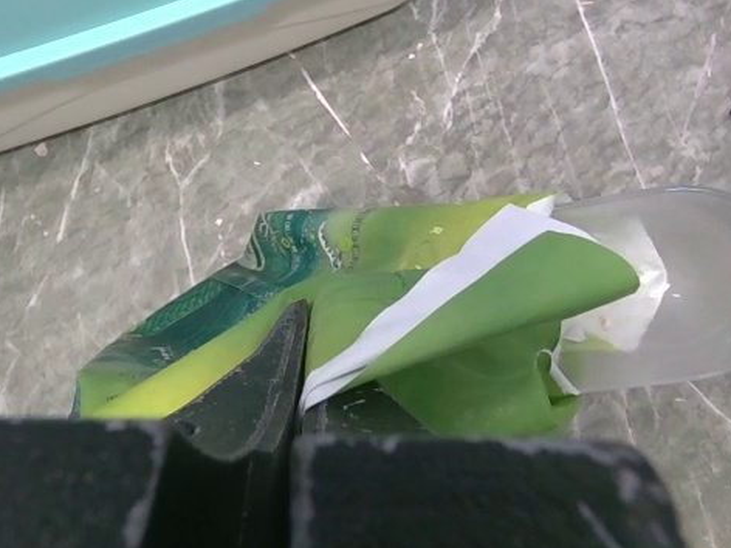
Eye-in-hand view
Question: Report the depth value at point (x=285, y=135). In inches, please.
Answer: ~16 inches

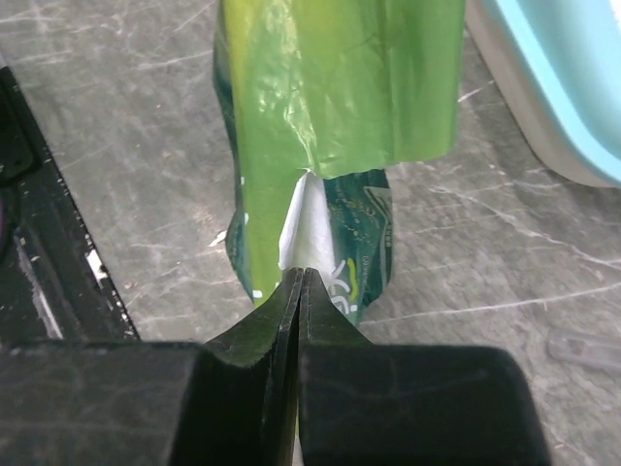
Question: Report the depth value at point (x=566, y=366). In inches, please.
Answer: ~13 inches

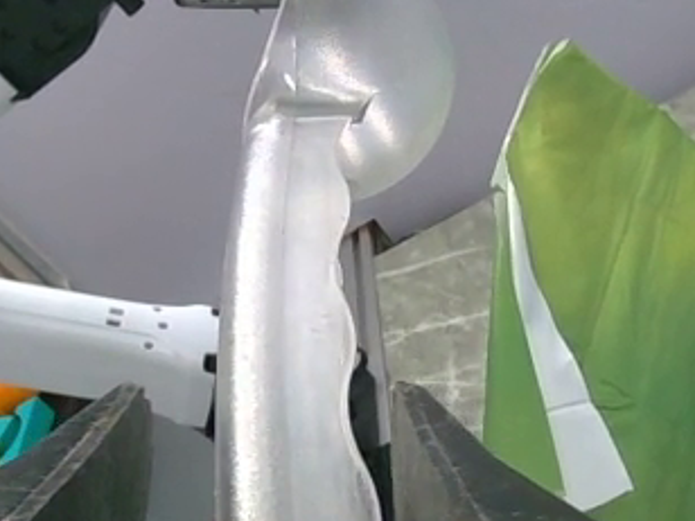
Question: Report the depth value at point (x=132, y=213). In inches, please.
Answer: ~33 inches

